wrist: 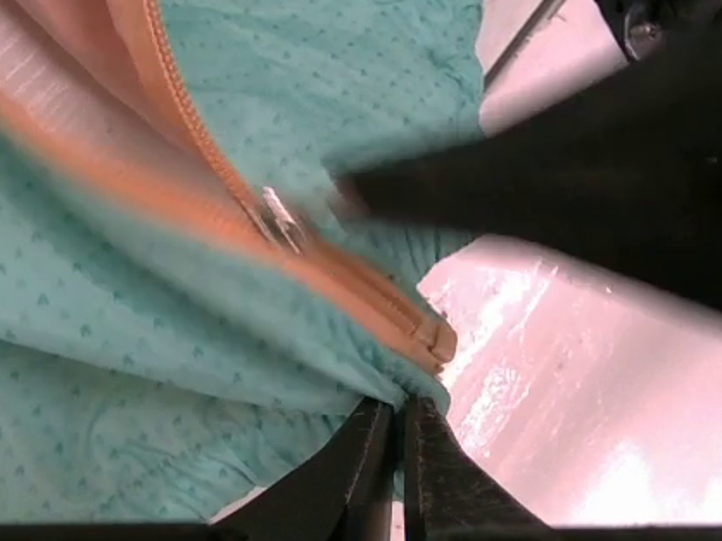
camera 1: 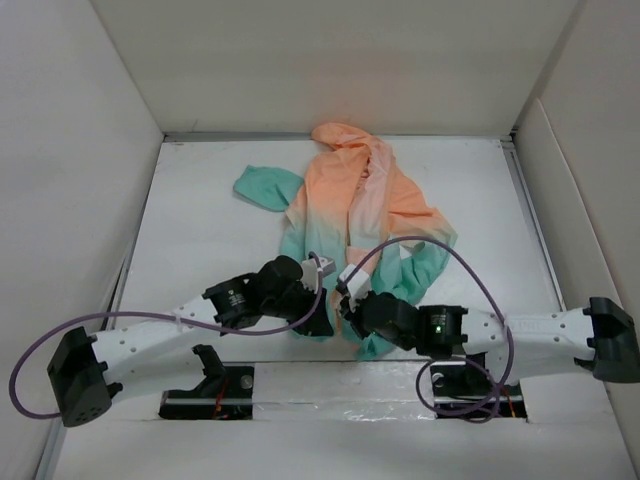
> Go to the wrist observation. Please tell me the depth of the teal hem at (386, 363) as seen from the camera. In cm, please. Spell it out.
Fourteen centimetres.
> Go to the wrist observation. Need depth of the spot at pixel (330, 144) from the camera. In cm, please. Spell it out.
Twenty-one centimetres.
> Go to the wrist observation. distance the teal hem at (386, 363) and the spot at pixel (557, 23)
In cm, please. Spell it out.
Twenty-two centimetres.
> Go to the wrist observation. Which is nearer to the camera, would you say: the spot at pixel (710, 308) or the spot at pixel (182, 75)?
The spot at pixel (710, 308).
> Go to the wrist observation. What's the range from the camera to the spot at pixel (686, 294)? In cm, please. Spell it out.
Eight centimetres.
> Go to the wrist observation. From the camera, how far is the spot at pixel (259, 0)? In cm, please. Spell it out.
Twenty-two centimetres.
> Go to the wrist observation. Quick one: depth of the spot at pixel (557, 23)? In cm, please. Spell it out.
Thirty centimetres.
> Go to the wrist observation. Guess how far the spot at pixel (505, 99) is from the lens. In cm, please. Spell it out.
Twenty-nine centimetres.
